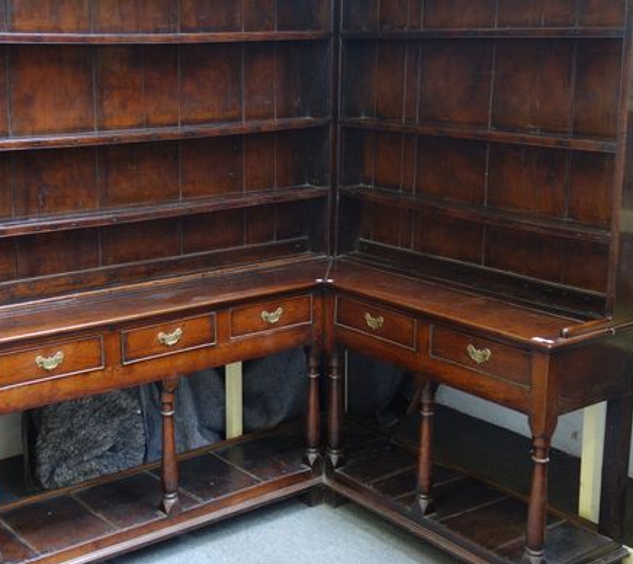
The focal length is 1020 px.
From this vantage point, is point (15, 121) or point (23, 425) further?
point (23, 425)

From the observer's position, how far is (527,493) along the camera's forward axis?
3.51 meters

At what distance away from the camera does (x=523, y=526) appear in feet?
9.95

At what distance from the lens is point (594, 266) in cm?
290

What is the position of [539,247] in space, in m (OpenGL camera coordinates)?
(0.66, 0.10, -3.05)

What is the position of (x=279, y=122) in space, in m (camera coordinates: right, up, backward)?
(-0.12, 0.53, -3.36)

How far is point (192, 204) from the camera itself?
3264mm

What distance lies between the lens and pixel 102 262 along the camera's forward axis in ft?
10.5

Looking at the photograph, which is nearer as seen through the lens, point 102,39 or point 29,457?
point 102,39

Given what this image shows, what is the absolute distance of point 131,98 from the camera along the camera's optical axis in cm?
312

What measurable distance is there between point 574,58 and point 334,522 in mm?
1615

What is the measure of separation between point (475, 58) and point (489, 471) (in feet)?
4.90

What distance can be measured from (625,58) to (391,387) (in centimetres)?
183

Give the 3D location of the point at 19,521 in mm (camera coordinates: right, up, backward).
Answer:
(-886, -713, -3017)

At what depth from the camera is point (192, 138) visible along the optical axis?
10.6 feet

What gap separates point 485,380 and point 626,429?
462 mm

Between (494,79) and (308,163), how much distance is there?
0.80 meters

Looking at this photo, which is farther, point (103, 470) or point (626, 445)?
point (103, 470)

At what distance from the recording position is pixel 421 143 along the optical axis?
3341 millimetres

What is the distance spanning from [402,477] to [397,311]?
63cm

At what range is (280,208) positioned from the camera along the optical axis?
358 centimetres
